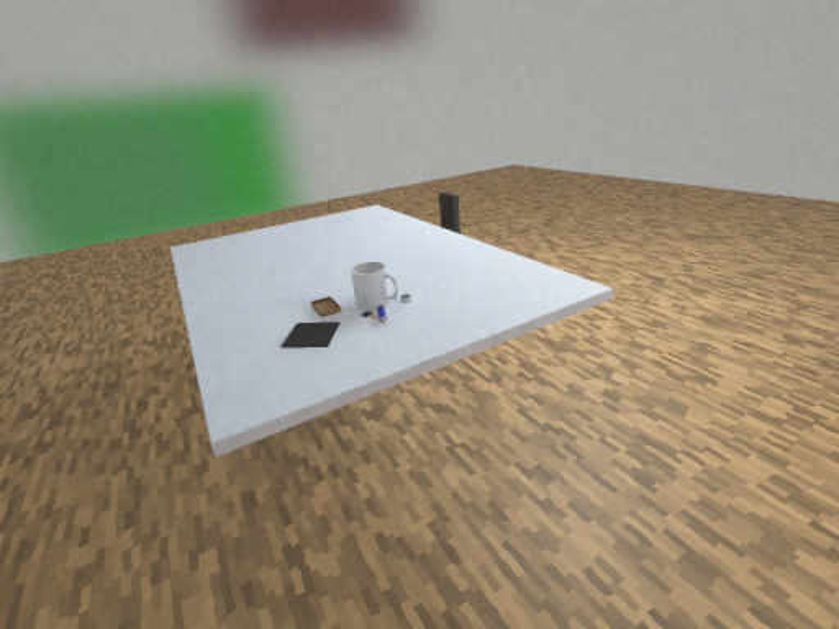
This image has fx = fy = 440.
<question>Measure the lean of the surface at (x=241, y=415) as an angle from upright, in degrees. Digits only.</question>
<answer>90</answer>
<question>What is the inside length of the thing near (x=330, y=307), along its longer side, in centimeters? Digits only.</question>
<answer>8.5</answer>
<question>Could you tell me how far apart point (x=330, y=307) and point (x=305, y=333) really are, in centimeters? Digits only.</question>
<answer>14.6</answer>
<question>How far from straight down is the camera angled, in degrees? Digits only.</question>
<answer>64</answer>
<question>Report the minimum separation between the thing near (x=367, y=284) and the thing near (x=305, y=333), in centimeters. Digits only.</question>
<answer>7.9</answer>
